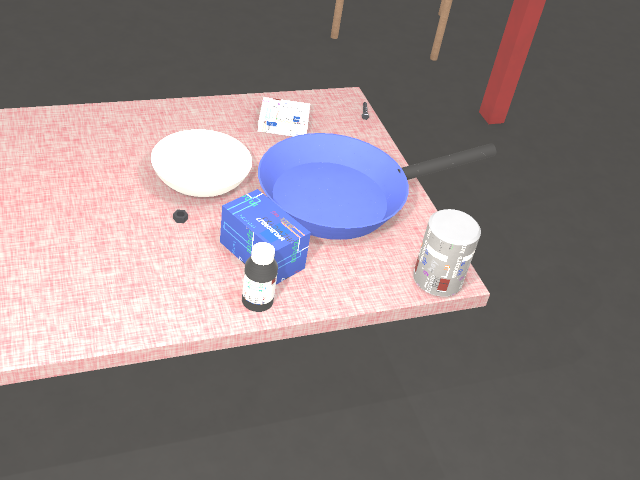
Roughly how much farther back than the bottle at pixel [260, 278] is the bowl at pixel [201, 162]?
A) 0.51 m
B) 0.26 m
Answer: B
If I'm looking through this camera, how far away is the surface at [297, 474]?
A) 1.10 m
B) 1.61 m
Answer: B
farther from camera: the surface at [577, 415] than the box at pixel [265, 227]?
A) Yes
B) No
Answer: A
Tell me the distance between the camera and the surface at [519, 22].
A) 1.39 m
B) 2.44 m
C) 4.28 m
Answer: B
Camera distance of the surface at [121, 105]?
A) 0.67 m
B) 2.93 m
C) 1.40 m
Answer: C
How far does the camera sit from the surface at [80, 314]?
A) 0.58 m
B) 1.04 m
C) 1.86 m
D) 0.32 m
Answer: B
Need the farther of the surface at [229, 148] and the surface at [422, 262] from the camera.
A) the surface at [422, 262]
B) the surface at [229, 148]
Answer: B
